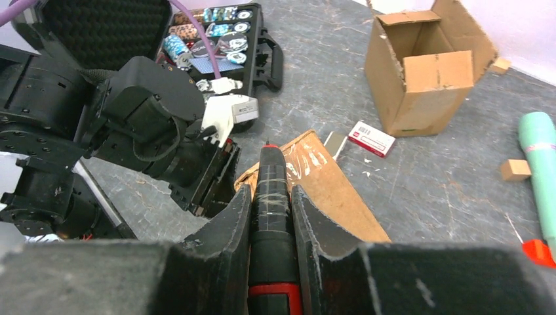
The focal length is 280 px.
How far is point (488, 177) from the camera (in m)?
0.441
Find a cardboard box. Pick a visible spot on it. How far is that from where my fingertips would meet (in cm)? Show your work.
Where the fingertips would meet: at (273, 190), depth ≈ 15.0 cm
Cardboard box: at (456, 48), depth ≈ 41.3 cm
Ahead = object depth - fingertip depth = 41.3 - 15.0 = 26.3 cm
Right of the fingertips ≈ 26.6 cm
Down from the fingertips ≈ -17.8 cm
Total distance = √(ahead² + right² + down²) = √(26.3² + 26.6² + (-17.8)²) = 41.4 cm
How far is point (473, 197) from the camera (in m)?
0.428
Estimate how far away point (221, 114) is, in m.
0.335
